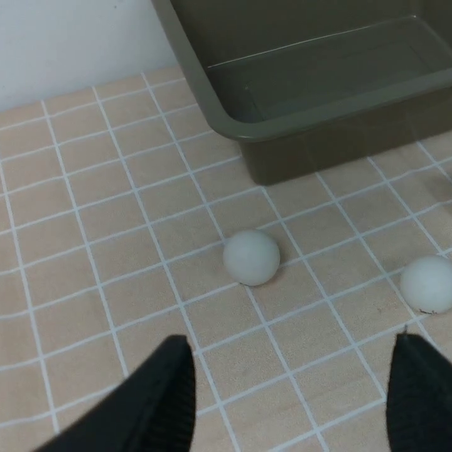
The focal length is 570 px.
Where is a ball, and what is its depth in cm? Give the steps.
Pixel: (250, 250)
Endpoints: (223, 258), (279, 258)
Span in the image = 279 - 223 = 56 px
Physical span ≈ 3.9 cm
Distance = focal length · physical span / span in the image = 570 · 3.9 / 56 = 39.7 cm
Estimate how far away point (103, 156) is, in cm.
48.8
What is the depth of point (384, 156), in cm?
48.5
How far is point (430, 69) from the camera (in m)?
0.549
